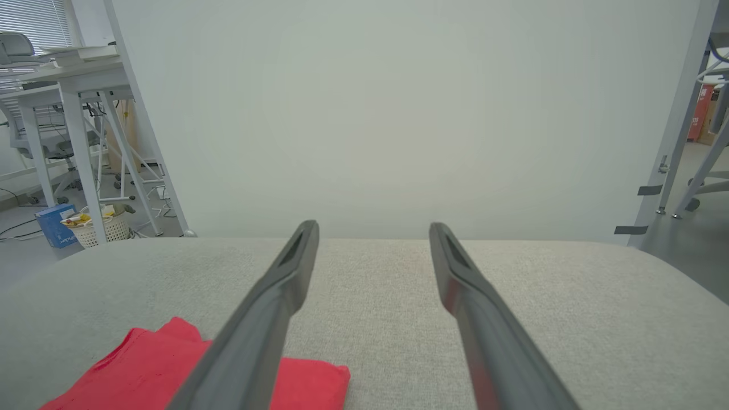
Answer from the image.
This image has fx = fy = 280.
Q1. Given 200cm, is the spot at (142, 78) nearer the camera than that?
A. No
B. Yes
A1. B

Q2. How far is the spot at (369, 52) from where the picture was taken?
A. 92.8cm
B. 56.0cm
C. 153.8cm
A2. B

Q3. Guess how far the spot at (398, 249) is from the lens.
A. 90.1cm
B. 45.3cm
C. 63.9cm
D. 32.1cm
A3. B

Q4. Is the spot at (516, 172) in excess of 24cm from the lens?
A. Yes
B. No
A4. A

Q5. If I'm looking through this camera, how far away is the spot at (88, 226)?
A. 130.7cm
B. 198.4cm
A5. A

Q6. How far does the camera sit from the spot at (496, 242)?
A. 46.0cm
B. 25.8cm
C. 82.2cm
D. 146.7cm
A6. A

